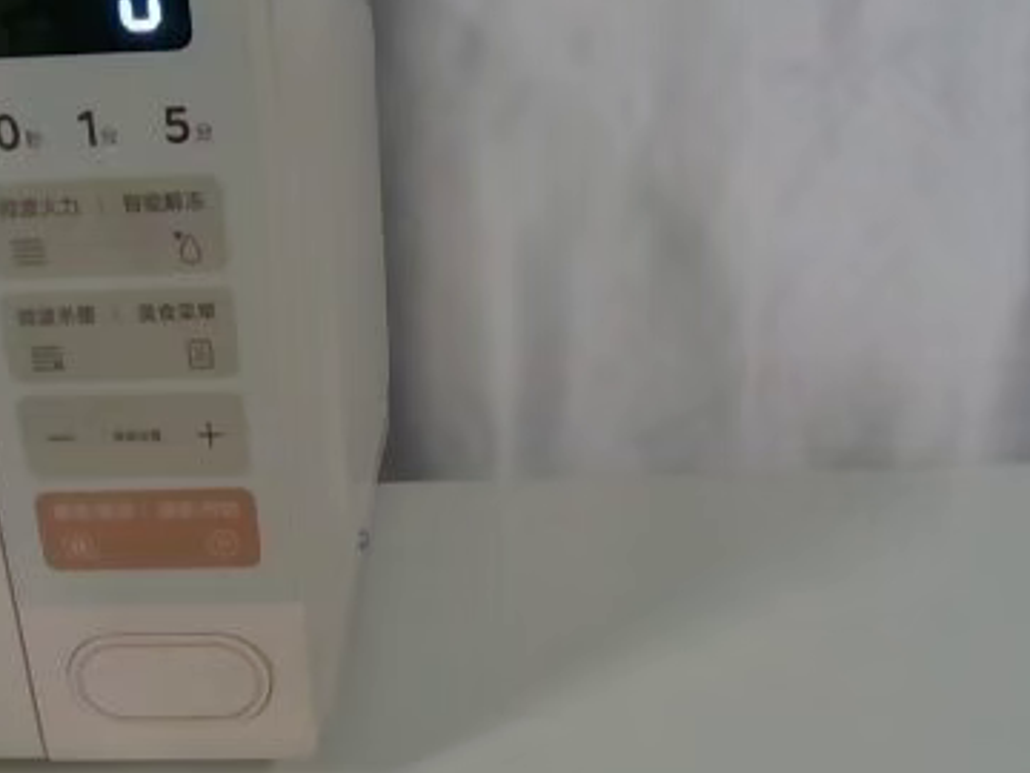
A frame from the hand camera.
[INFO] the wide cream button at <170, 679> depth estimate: 31.5 cm.
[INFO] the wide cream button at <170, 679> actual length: 5.6 cm.
